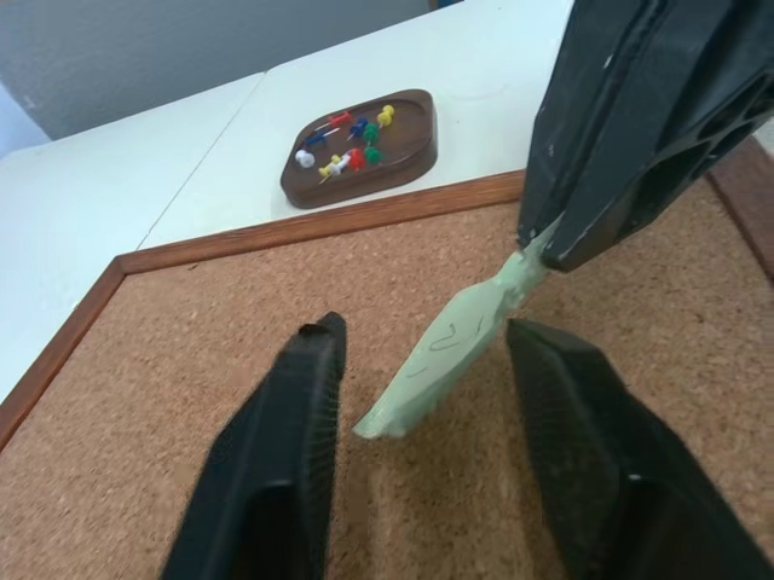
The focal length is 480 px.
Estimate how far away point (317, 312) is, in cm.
17.5
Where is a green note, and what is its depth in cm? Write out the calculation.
Pixel: (454, 346)
Endpoints: (442, 311), (484, 347)
Size in the image = √((484 - 442)² + (347 - 311)²) = 55 px
True size ≈ 1.3 cm
Depth = focal length · true size / size in the image = 480 · 1.3 / 55 = 11.3 cm
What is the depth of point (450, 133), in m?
0.259
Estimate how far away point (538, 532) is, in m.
0.101
